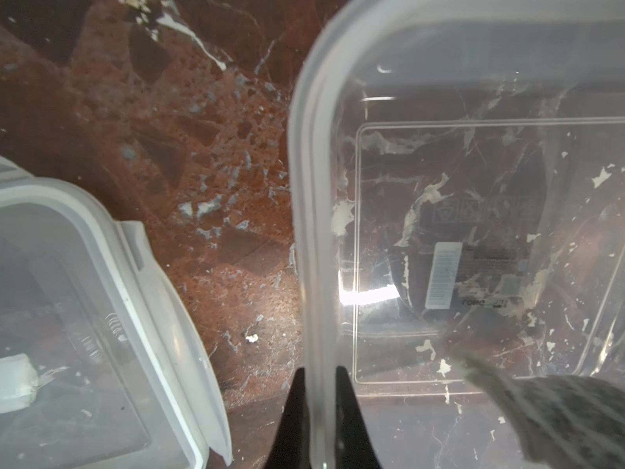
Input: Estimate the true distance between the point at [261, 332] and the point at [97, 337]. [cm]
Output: 7.9 cm
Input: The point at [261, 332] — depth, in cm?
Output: 14.7 cm
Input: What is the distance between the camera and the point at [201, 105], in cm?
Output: 11.2 cm
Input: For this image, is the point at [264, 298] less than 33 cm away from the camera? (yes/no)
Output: yes
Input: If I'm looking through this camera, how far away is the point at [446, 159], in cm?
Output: 12.7 cm
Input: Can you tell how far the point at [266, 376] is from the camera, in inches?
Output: 6.2 in
